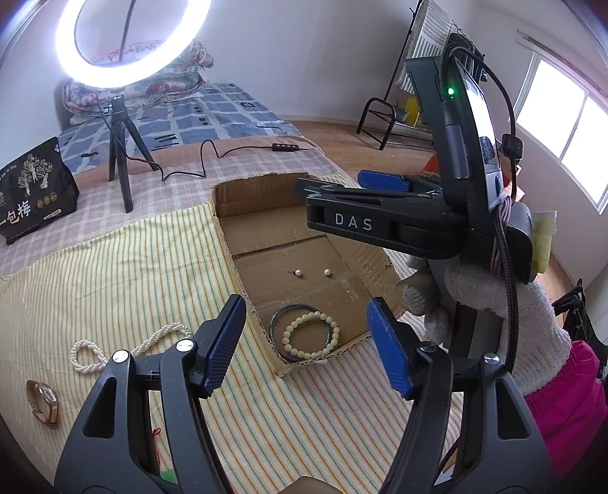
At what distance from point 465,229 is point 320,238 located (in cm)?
27.6

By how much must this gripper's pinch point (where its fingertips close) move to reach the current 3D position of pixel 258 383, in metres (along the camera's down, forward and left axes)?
(0.111, 0.072, 0.046)

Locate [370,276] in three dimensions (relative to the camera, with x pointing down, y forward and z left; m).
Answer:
(0.048, 0.304, -0.088)

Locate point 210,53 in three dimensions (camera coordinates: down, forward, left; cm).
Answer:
(-117.8, 103.7, 59.4)

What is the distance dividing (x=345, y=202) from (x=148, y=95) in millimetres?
1132

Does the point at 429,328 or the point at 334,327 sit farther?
the point at 334,327

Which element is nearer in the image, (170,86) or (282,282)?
(282,282)

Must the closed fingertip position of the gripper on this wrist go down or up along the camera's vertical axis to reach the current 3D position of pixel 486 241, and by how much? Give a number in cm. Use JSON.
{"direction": "up", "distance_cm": 3.4}

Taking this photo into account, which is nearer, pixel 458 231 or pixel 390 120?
pixel 458 231

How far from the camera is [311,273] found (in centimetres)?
31.0

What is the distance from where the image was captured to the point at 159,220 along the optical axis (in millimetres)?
308

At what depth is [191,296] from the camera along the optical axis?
249 mm

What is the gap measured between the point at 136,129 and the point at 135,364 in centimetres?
42.7

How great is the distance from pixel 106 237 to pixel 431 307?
16.24 inches

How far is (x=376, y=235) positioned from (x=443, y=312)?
8.0 cm

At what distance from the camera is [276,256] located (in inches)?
12.45

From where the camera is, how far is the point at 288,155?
54.2cm

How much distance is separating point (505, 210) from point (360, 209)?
0.070 meters

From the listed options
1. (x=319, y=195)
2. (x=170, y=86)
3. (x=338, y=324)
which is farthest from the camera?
(x=170, y=86)

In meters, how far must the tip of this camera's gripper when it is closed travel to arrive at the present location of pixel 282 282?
0.163

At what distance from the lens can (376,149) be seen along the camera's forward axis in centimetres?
167.1

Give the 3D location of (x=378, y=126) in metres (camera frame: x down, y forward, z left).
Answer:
(-1.127, 2.051, -0.729)

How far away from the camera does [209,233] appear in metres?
0.320

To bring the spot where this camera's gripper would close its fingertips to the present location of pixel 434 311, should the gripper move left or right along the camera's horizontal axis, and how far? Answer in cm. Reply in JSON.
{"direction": "right", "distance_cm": 8.7}

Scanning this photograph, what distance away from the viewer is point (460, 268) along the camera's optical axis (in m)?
0.094

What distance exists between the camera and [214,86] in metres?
1.120

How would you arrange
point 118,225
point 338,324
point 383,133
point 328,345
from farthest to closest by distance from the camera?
point 383,133, point 118,225, point 338,324, point 328,345
